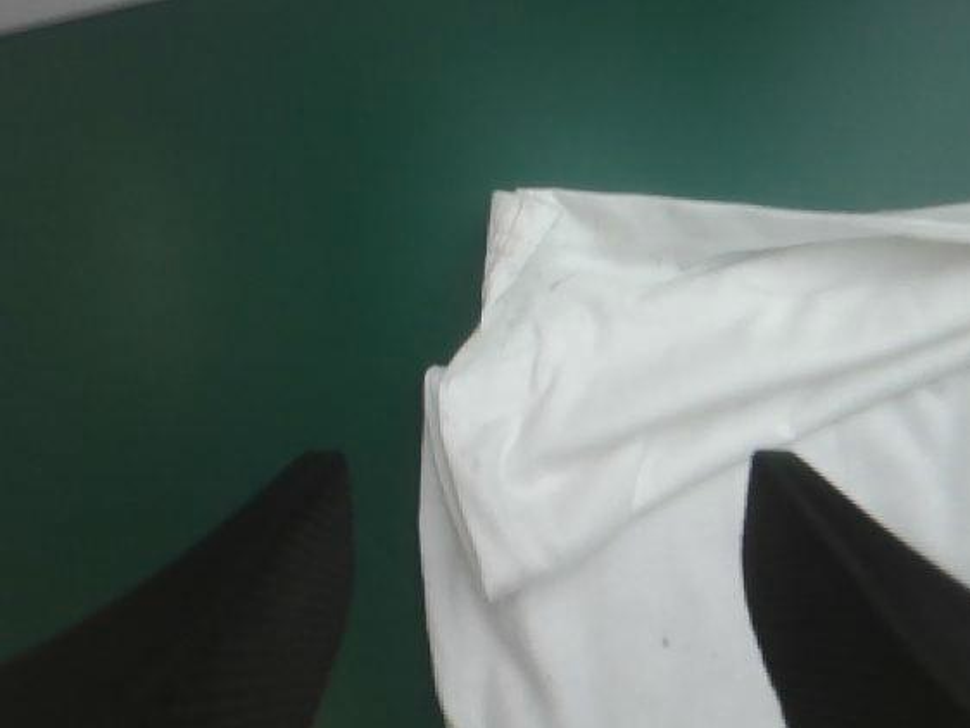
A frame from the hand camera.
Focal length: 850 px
Work out how far left or right the white cloth at (661, 338) is from the claw.
(A) 0.043 metres to the right
(B) 0.043 metres to the left
Answer: A
how far ahead along the gripper direction is the white cloth at (661, 338)
(A) 0.183 metres
(B) 0.023 metres
(C) 0.045 metres
(D) 0.091 metres
Answer: A
